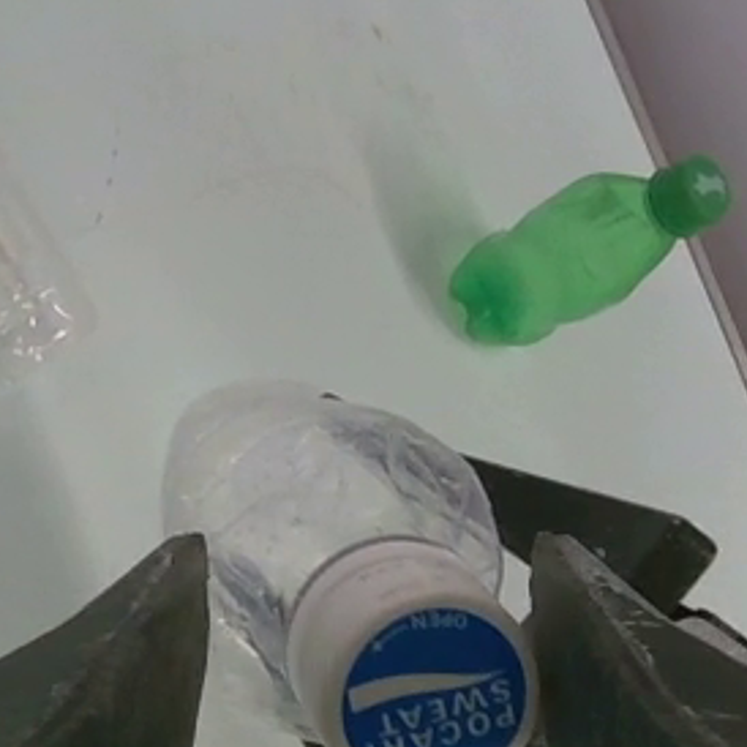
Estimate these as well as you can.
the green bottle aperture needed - 57 millimetres.
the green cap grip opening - 33 millimetres.
